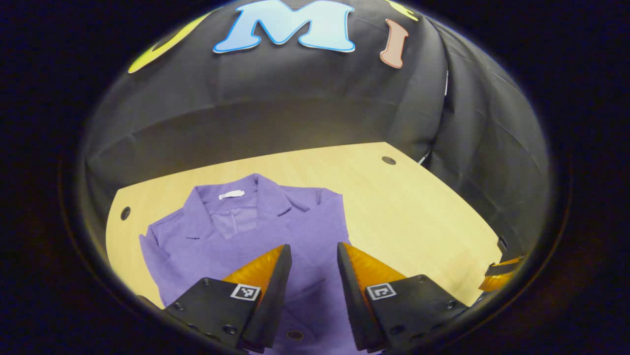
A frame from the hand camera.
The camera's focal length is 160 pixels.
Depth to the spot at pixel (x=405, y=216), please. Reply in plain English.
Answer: Relative to the camera, the spot at pixel (x=405, y=216) sits at a depth of 11.1 in.
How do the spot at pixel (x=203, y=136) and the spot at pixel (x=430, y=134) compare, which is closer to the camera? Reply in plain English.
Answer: Depth-wise, of the spot at pixel (x=203, y=136) and the spot at pixel (x=430, y=134), the nearer is the spot at pixel (x=203, y=136).
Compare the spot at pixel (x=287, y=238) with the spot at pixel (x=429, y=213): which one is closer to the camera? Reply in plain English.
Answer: Between the spot at pixel (x=287, y=238) and the spot at pixel (x=429, y=213), the one that comes first in depth is the spot at pixel (x=287, y=238).
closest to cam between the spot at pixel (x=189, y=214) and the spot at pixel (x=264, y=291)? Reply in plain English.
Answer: Of the spot at pixel (x=189, y=214) and the spot at pixel (x=264, y=291), the one in front from the camera's view is the spot at pixel (x=264, y=291).
